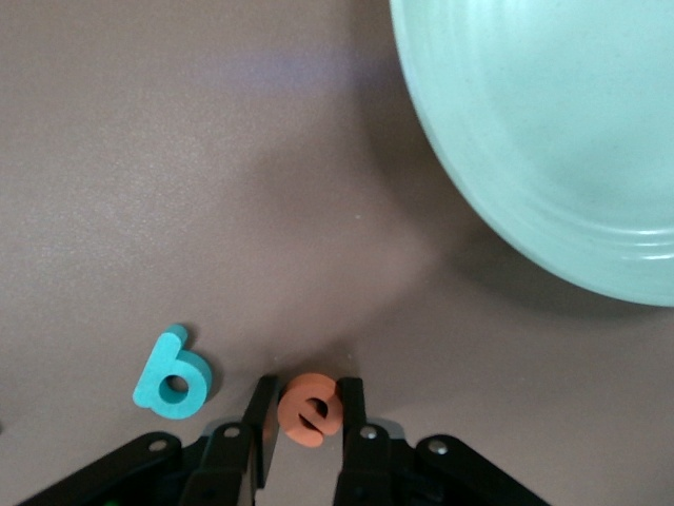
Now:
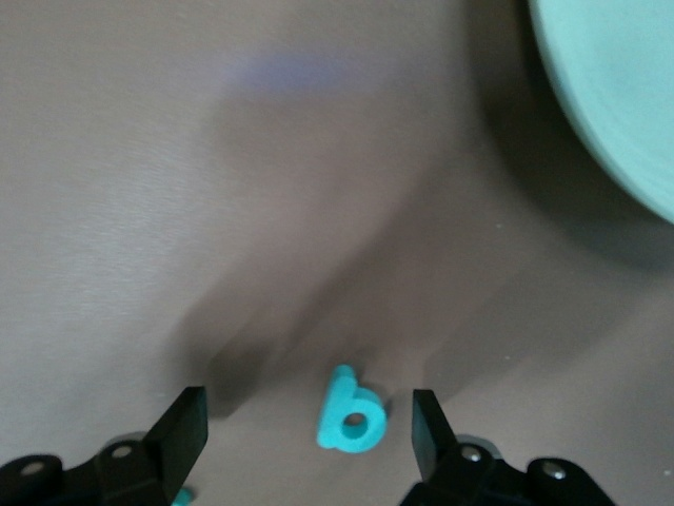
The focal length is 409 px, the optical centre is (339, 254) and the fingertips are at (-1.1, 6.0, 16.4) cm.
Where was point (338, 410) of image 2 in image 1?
[158, 369]
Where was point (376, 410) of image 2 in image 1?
[198, 377]
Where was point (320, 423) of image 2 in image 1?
[139, 378]
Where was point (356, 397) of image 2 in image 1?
[178, 359]
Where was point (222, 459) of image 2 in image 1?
[33, 400]
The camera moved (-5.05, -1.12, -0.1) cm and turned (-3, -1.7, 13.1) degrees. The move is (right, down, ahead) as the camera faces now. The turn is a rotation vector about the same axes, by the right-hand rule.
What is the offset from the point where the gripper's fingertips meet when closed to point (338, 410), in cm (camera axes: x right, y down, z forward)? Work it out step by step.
Same point in image 1: (158, 369)
Lens distortion: small
Without the rotation = (158, 369) rotated by (3, 1.7, -13.1) degrees = (202, 381)
Disparity in x = 202 - 338 = -136 px
Pixels from centre = 202 - 339 = -137 px
Depth = (focal length * move right - pixels from centre * move ahead) / disparity = (409 * (-5.05) - (-137) * (-0.1)) / (-136) = (-2065.45 - 13.7) / (-136) = -2079.15 / (-136) = 15.3 cm
Right of the camera = (x - centre x) * depth / focal length = (338 - 339) * 15.3 / 409 = 0.0 cm
Down from the camera = (y - centre y) * depth / focal length = (410 - 254) * 15.3 / 409 = 5.8 cm
From the fingertips = (right, down, depth) - fingertips = (0.0, 5.8, 15.3) - (-1.1, 6.0, 16.4) = (1.1, -0.2, -1.1) cm
Between the fingers? yes
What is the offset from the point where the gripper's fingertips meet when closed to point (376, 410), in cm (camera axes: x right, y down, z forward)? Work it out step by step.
Same point in image 1: (198, 377)
Lens distortion: small
Without the rotation = (198, 377) rotated by (3, 1.7, -13.1) degrees = (242, 380)
Disparity in x = 242 - 376 = -134 px
Pixels from centre = 242 - 339 = -97 px
Depth = (focal length * move right - pixels from centre * move ahead) / disparity = (409 * (-5.05) - (-97) * (-0.1)) / (-134) = (-2065.45 - 9.7) / (-134) = -2075.15 / (-134) = 15.5 cm
Right of the camera = (x - centre x) * depth / focal length = (376 - 339) * 15.5 / 409 = 1.4 cm
Down from the camera = (y - centre y) * depth / focal length = (410 - 254) * 15.5 / 409 = 5.9 cm
From the fingertips = (right, down, depth) - fingertips = (1.4, 5.9, 15.5) - (-1.1, 6.0, 16.4) = (2.5, -0.1, -0.9) cm
Between the fingers? maybe
